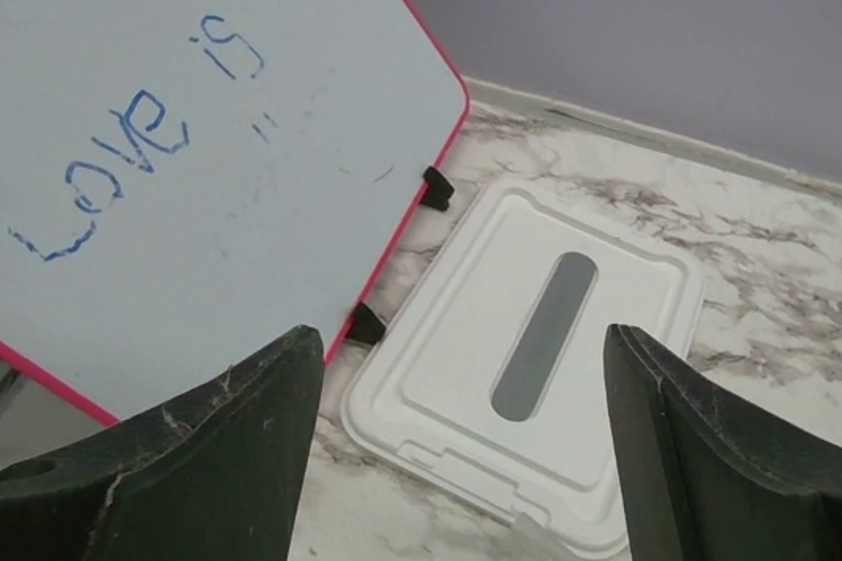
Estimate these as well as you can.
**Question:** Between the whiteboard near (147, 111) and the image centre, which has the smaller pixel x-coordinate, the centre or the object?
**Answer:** the object

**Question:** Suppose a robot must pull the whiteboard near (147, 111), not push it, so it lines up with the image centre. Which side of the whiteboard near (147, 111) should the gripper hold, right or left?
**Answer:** right

